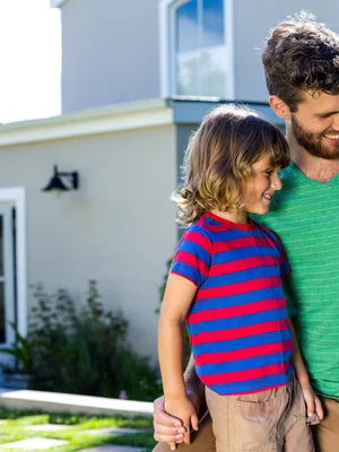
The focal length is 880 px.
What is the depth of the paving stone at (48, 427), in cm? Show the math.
Endpoints: (24, 427), (73, 428)
Physical span ~ 38.4 cm
Span in pixels = sqrt((73 - 24)**2 + (428 - 427)**2) = 49 px
Depth = focal length * physical span / span in pixels = 880 * 38.4 / 49 = 689.6 cm
